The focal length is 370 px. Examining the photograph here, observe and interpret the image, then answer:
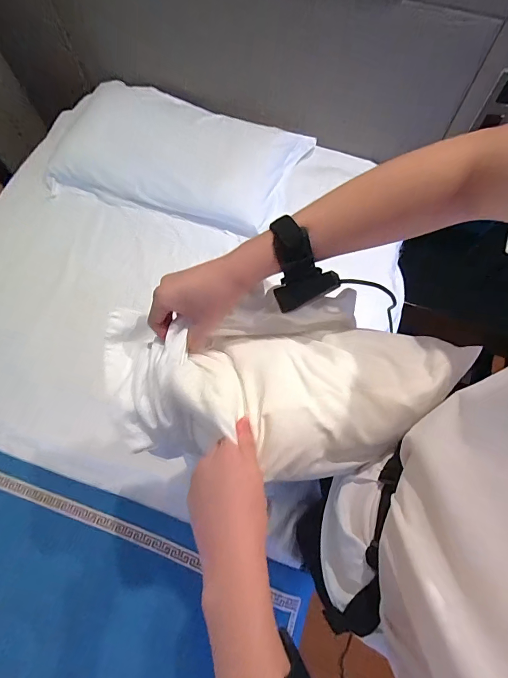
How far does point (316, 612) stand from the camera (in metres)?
0.558

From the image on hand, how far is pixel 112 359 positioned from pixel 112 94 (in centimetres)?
114.2

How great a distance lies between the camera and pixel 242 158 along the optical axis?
3.509 feet

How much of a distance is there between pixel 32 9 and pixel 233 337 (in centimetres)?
136.4

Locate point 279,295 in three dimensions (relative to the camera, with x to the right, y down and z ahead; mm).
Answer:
(29, -48, 407)

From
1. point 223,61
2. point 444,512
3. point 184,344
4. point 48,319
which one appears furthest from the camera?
point 223,61

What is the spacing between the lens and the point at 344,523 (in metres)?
0.399

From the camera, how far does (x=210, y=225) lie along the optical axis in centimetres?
109.2

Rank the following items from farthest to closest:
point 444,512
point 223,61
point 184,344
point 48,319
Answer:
point 223,61, point 48,319, point 184,344, point 444,512

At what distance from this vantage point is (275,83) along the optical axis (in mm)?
1212

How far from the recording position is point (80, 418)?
919 mm

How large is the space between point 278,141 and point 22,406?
101.5cm

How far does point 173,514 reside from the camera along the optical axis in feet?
2.648

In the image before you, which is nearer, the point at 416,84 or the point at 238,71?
the point at 416,84

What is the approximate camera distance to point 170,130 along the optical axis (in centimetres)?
109.7

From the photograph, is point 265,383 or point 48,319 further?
point 48,319

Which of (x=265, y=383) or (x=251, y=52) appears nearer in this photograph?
(x=265, y=383)

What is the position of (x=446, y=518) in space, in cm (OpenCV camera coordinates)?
(14.6, 13.6, 27.2)

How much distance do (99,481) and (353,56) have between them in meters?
1.293

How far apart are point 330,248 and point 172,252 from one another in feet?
2.543

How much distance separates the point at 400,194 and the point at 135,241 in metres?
0.897

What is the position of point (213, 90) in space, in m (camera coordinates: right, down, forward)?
(-0.135, -0.845, 1.274)

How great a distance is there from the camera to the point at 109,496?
0.822 meters
